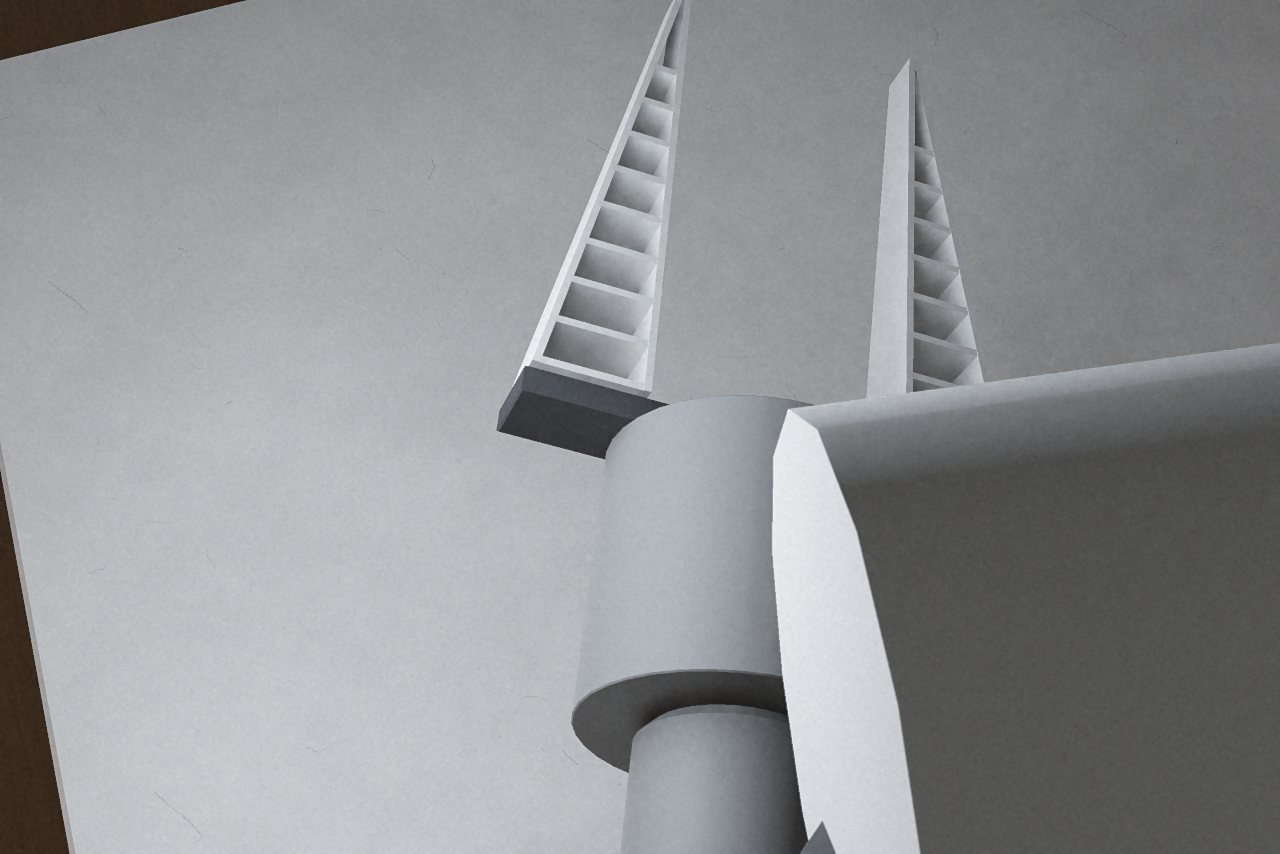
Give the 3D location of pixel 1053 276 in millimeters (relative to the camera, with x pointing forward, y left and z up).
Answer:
(638, -140, 51)

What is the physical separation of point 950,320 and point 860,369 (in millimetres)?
179

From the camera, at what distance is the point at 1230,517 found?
0.20m

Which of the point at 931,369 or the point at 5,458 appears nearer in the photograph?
the point at 931,369

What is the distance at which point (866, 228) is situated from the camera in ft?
2.13

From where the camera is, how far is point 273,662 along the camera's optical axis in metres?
0.57

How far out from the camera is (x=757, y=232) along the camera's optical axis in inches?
25.55

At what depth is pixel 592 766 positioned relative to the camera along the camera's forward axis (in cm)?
54.9

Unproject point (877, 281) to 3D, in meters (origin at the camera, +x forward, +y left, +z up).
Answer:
(0.455, -0.057, 0.035)

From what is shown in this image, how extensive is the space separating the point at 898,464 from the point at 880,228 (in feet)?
0.85

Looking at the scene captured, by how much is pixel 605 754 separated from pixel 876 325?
12.5 centimetres

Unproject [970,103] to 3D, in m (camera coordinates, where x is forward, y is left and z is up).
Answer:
(0.678, -0.119, 0.116)

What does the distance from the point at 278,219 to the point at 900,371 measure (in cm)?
29.9

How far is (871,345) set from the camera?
0.45 m

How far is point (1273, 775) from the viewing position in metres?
0.19

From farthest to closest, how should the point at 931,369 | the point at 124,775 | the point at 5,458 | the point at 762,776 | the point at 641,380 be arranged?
the point at 5,458
the point at 124,775
the point at 931,369
the point at 641,380
the point at 762,776

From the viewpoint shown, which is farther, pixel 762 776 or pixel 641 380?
pixel 641 380

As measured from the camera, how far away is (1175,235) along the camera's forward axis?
64.7 cm

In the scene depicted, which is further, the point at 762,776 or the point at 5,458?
the point at 5,458

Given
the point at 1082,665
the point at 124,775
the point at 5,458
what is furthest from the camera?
the point at 5,458

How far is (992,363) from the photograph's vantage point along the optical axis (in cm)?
62.0

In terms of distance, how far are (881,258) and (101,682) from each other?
27.1 cm

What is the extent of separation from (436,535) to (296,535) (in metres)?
0.04
